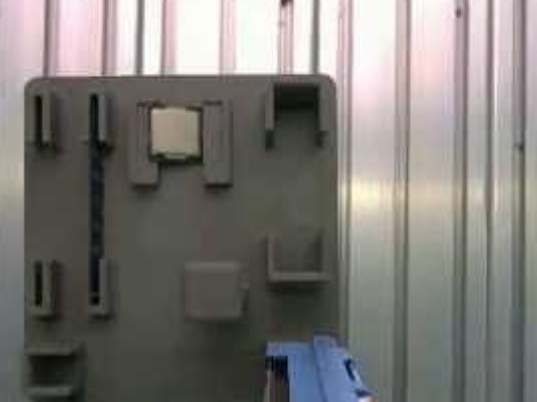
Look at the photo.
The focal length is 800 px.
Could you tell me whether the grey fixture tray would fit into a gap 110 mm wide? no
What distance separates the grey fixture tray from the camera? about 529 mm
